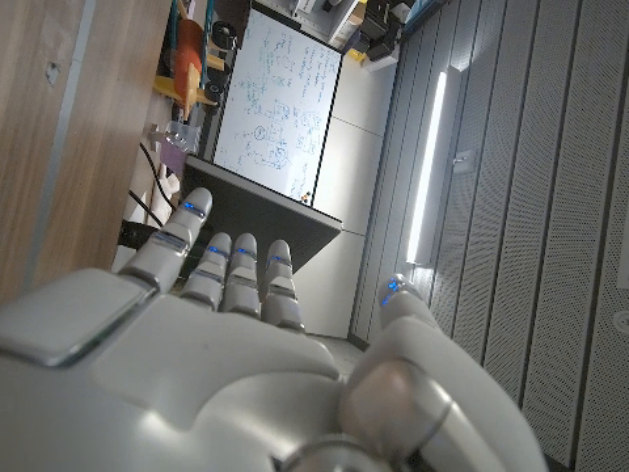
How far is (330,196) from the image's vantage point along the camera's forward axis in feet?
8.11

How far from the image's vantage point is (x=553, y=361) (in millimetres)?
1199

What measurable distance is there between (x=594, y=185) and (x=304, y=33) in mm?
1850

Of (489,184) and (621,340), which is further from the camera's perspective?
(489,184)

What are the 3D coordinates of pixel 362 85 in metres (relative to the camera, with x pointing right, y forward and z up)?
(0.401, 2.529, 1.182)

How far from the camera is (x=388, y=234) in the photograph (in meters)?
2.31

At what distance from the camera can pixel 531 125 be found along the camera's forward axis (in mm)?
1463

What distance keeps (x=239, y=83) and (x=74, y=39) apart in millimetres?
1896

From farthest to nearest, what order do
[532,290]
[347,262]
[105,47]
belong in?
[347,262], [532,290], [105,47]

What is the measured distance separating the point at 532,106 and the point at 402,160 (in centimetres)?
92.0

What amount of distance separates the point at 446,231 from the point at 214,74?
5.067 feet

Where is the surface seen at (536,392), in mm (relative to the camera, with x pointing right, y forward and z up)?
(912, 1230, -598)

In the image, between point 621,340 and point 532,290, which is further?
point 532,290

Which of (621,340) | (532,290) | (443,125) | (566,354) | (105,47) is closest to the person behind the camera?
(105,47)

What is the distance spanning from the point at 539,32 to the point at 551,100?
375mm

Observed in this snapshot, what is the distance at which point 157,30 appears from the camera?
18.58 inches

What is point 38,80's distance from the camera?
0.681ft

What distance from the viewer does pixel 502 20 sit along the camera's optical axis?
1.72 metres

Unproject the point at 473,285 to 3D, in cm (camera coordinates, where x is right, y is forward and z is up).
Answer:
(84.2, 158.2, -24.3)

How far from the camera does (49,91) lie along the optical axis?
0.731 ft

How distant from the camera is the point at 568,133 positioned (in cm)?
131.0

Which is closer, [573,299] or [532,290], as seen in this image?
[573,299]

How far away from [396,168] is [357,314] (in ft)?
3.82
